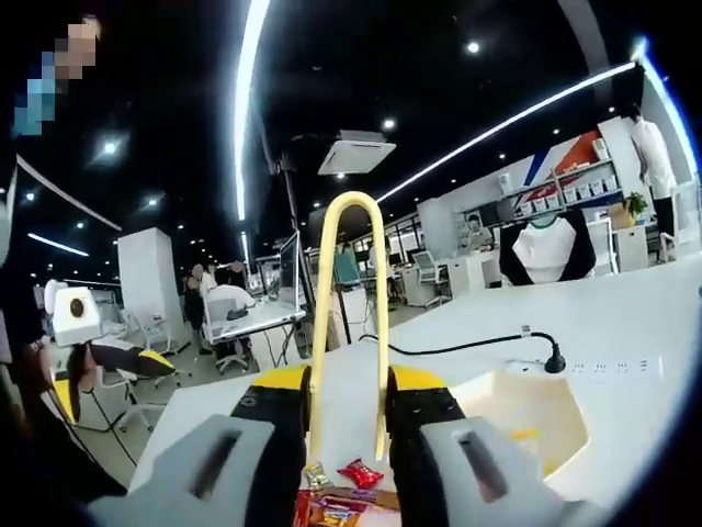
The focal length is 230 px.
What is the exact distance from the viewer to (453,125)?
2927 millimetres

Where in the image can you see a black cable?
[461, 346]

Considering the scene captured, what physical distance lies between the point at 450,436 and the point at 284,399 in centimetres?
5.7

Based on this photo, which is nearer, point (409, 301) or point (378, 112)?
point (378, 112)

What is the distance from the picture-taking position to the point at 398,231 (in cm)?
567.5

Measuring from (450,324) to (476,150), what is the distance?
4.631 m

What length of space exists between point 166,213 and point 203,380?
3.277m

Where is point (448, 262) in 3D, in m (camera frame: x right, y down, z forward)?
(1.505, 0.012, 3.257)

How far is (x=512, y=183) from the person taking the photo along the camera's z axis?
3.887m

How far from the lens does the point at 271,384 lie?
8.0cm

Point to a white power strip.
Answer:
(615, 368)

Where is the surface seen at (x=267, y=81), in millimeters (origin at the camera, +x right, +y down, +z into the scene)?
(-823, -1832, 1706)

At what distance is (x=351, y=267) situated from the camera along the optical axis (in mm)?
1861

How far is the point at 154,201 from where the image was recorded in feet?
9.482

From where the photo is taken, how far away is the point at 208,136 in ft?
7.014

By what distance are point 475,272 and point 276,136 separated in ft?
11.058

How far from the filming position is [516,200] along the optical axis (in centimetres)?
377.8

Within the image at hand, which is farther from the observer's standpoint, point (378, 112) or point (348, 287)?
point (378, 112)

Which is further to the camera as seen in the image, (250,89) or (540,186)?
(540,186)
